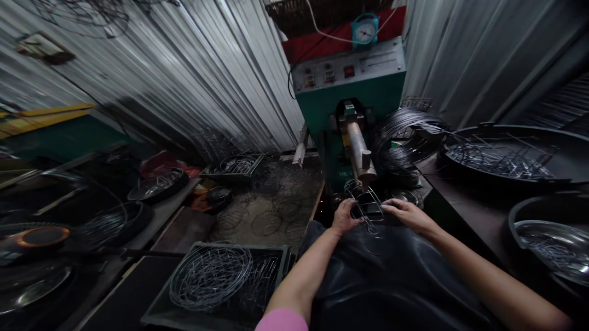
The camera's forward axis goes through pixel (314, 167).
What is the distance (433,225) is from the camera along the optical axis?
28.9 cm

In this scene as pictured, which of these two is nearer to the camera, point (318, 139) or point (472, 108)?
point (318, 139)

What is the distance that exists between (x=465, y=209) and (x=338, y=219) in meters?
0.465

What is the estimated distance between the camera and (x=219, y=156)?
1.463 m

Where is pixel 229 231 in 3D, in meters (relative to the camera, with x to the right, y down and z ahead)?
(-0.705, 0.696, 1.203)

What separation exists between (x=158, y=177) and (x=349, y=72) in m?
1.803

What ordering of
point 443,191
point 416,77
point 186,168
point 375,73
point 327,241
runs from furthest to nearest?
point 186,168 → point 416,77 → point 443,191 → point 375,73 → point 327,241

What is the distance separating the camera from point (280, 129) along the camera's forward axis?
1.326 metres

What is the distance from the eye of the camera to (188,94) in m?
1.112

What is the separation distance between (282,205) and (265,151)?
0.758m

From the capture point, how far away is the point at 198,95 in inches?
43.94

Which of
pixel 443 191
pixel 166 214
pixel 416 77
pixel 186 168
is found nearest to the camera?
pixel 443 191

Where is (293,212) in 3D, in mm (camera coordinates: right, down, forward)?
(-168, 456, 1133)

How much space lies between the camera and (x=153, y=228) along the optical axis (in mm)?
990

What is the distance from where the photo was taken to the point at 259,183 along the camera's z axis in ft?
4.600

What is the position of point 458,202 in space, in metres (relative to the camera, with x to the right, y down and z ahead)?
(0.540, 0.169, 0.549)

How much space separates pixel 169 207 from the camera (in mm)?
1147

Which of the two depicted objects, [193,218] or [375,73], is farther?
[193,218]

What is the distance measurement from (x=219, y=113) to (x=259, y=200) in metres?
1.090

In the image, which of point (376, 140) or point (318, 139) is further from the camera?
point (318, 139)

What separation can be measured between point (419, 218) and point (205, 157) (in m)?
1.769

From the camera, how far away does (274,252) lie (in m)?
0.735

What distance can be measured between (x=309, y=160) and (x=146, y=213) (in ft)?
4.403
